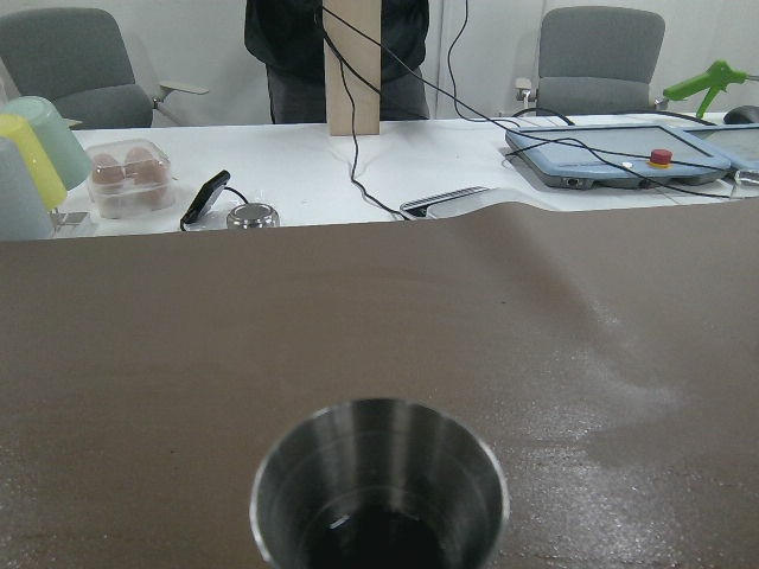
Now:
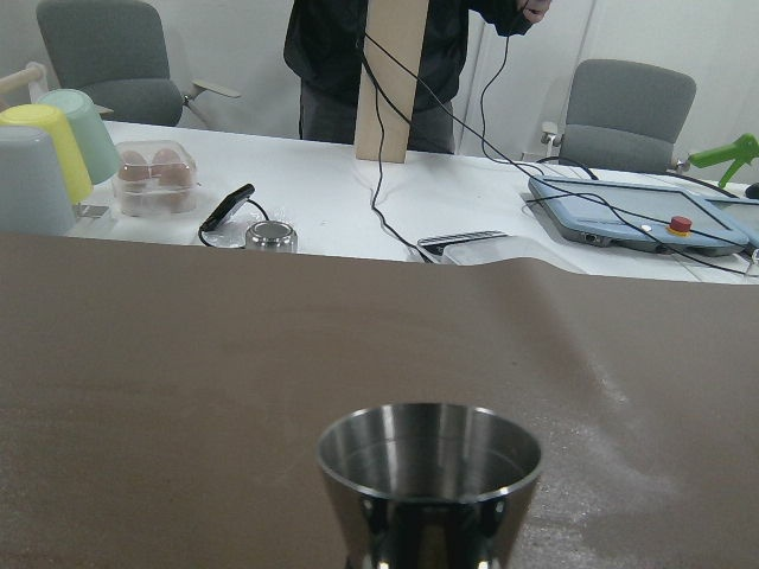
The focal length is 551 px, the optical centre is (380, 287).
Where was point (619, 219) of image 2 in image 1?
[599, 160]
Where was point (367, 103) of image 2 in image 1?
[334, 79]
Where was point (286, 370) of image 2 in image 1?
[278, 336]
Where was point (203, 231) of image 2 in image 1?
[185, 223]
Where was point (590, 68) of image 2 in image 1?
[556, 18]
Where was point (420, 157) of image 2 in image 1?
[395, 125]
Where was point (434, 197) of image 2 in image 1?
[413, 162]
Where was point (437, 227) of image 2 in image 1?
[418, 190]
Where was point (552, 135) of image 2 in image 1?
[526, 91]
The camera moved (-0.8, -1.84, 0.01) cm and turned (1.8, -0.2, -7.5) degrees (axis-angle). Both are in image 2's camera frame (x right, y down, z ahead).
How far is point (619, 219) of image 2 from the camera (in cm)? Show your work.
Same point in image 1: (599, 160)
Lens distortion: small
Corrected for the turn = (599, 160) rotated by (-1.8, 0.2, 7.5) degrees = (613, 207)
Shift in y = 207 − 219 = -12 px
Pixels from centre = 207 − 287 = -80 px
Depth = (focal length × move down − pixels from centre × move ahead) / shift = (551 × (-1.84) − (-80) × 0.01) / (-12) = (-1013.84 − (-0.8)) / (-12) = -1013.04 / (-12) = 84.4 cm
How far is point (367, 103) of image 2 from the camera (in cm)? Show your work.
Same point in image 1: (334, 79)
Lens distortion: small
Corrected for the turn = (334, 79) rotated by (-1.8, 0.2, 7.5) degrees = (363, 95)
Shift in y = 95 − 103 = -8 px, too small to triangulate
Depth by eye ≈ 99.4 cm
